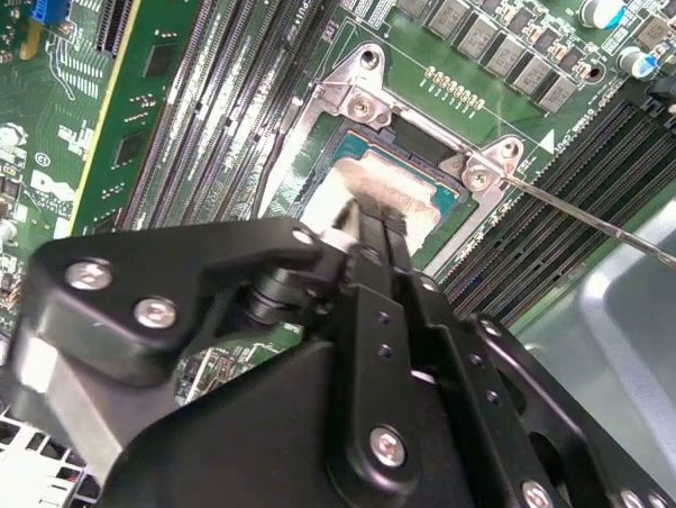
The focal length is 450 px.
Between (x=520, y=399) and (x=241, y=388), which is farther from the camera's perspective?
(x=520, y=399)

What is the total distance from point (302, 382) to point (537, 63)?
0.371 feet

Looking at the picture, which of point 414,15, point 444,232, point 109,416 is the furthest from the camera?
point 444,232

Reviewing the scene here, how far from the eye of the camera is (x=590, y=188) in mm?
155

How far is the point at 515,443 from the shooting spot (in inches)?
2.95

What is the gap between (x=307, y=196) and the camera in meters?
0.16

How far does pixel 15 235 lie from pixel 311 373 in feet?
0.53

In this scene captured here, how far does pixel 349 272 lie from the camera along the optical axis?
4.34 inches

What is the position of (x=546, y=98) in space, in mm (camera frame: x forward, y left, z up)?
(133, -63, 47)

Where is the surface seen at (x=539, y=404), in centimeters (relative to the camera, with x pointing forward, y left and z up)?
(10.0, -4.6, -3.4)

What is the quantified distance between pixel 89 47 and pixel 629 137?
17.2cm

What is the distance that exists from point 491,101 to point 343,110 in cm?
4.7

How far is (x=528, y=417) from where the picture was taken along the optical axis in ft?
0.33

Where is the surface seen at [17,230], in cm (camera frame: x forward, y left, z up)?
(17.7, 12.8, 0.9)

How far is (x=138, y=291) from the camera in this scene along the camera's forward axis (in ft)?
0.23

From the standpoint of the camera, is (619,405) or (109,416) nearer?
(109,416)

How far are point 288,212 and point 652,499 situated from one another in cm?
12.7

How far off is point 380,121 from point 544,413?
9.6cm

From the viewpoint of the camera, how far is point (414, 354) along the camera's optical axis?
106mm

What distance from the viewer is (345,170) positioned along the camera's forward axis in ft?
0.48

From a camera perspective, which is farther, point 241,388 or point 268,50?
point 268,50

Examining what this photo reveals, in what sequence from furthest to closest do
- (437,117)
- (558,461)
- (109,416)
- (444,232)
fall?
(444,232)
(437,117)
(558,461)
(109,416)

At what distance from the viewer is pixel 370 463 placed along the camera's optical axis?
58 mm
